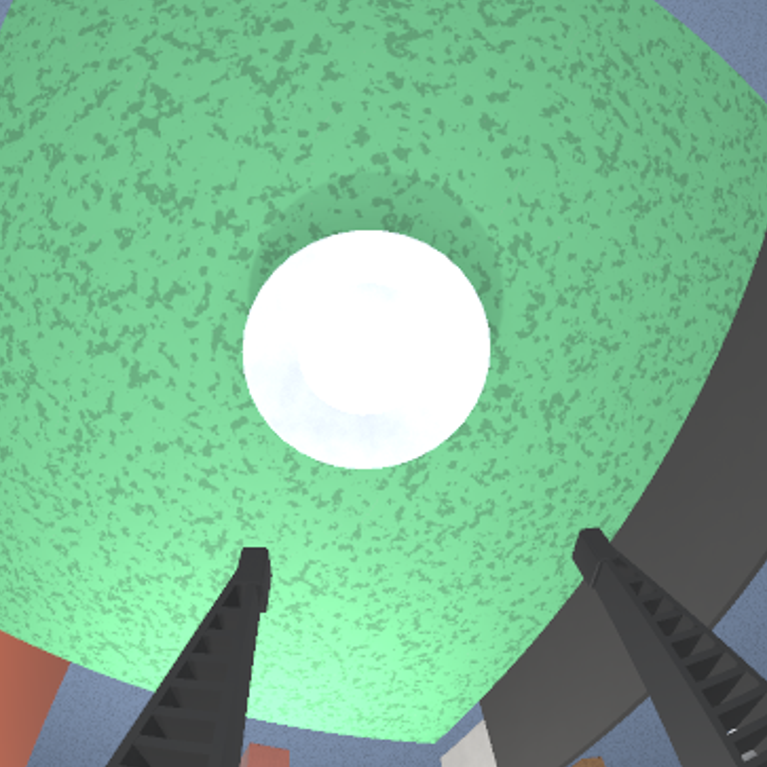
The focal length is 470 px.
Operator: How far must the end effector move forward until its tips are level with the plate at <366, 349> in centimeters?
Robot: ~27.6 centimetres.
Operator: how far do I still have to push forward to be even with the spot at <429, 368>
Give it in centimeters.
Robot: ~27.7 centimetres.
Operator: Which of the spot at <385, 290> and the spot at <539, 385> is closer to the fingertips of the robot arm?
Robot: The spot at <385, 290>.
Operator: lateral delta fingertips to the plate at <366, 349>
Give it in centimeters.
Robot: Left 0.5 centimetres.
